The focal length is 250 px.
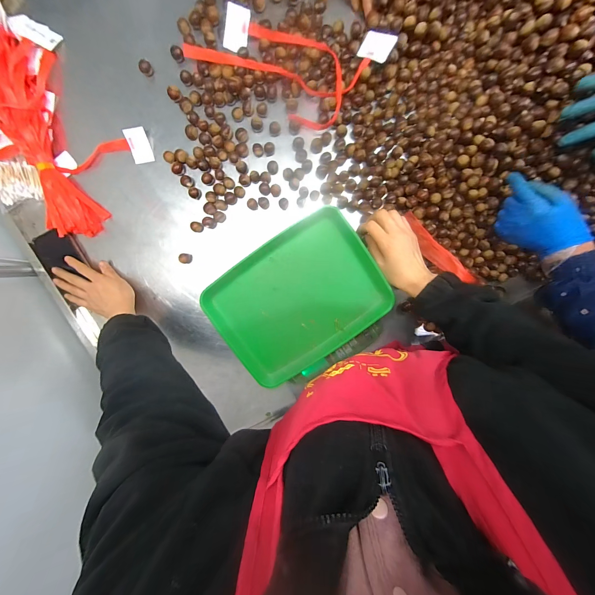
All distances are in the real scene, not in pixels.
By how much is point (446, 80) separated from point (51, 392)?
948mm

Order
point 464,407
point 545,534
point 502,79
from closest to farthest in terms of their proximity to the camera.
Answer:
point 545,534 < point 464,407 < point 502,79

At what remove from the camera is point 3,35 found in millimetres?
466

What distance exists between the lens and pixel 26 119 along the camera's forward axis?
18.91 inches

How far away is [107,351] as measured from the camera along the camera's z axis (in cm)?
40.5

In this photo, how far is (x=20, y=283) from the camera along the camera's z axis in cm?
49.6

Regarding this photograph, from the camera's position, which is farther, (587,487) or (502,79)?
(502,79)

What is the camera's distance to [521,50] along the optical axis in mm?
447

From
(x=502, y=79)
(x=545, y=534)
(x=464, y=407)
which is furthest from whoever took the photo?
(x=502, y=79)

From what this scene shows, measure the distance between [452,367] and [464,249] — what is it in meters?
0.363

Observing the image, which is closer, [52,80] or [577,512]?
[577,512]

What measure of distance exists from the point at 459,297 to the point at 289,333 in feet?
0.907

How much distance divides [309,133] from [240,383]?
553 mm

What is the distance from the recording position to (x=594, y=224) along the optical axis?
0.514 metres

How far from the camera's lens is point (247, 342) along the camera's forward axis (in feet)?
1.544

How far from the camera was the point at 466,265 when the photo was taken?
21.06 inches

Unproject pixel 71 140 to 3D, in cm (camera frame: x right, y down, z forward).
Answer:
(-46.0, -32.0, 51.7)

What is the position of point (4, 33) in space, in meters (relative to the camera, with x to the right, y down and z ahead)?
(-0.535, -0.483, 0.465)

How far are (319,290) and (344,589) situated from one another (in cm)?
36.4

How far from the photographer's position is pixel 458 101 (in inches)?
19.67

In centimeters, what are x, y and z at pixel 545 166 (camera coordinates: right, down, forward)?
(46.1, -24.3, 47.2)

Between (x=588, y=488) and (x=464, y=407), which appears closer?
(x=588, y=488)

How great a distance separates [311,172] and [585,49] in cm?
45.6
